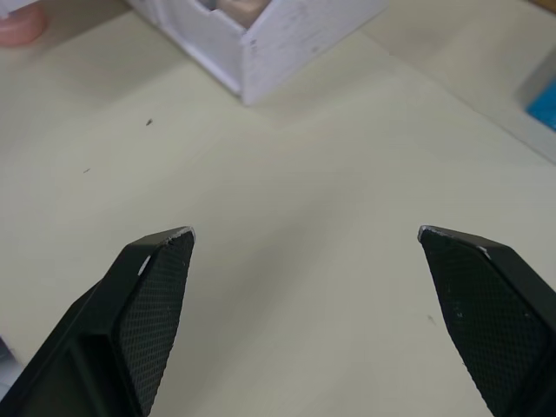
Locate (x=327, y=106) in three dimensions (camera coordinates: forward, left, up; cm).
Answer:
(29.8, -4.2, 8.6)

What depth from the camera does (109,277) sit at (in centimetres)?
6.7

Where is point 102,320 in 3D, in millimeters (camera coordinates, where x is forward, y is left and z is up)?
(58, 30, -20)

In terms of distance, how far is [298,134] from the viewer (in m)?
0.282

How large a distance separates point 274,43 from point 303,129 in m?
0.070

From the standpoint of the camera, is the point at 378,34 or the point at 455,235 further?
the point at 378,34

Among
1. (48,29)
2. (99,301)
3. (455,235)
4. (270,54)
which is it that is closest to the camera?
(99,301)

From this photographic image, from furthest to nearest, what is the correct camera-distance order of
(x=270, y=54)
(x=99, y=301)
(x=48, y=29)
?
1. (x=48, y=29)
2. (x=270, y=54)
3. (x=99, y=301)

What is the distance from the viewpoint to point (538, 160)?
0.287 meters

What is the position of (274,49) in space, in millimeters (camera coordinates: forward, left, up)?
(264, 4, 120)

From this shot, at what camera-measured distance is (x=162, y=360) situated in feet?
0.252

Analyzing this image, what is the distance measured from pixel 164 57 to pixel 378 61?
0.199 metres

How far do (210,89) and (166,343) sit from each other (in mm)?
259

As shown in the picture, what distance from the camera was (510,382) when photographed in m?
0.066

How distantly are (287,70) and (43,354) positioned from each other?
28.7 cm

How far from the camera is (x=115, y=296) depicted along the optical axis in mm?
63

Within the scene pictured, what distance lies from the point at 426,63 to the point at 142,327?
0.348 metres

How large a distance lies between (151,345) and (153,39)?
32.4cm

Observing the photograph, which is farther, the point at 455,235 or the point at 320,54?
the point at 320,54

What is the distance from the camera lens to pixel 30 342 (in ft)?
0.656

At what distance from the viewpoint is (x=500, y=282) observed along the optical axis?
68mm

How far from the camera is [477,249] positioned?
7.6 cm

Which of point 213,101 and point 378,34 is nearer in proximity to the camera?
point 213,101
